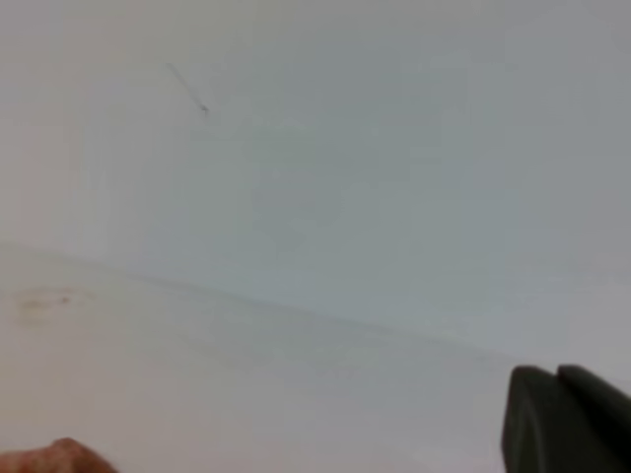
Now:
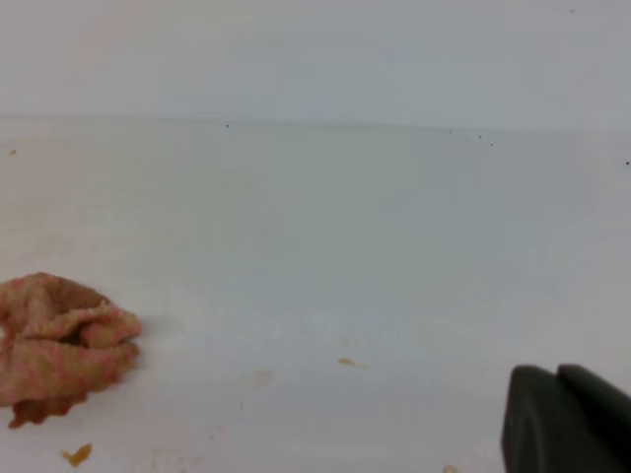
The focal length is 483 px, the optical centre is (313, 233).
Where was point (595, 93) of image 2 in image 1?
out of view
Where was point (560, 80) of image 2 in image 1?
out of view
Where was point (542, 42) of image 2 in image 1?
out of view
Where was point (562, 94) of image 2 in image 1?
out of view
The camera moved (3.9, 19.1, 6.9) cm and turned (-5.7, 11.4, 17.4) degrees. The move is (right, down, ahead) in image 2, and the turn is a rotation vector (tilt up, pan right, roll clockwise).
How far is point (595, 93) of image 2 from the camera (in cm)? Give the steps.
In image 1: out of view, so can't triangulate
Depth by eye: about 46.2 cm
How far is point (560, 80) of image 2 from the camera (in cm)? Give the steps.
In image 1: out of view, so can't triangulate
Depth by eye: about 45.9 cm
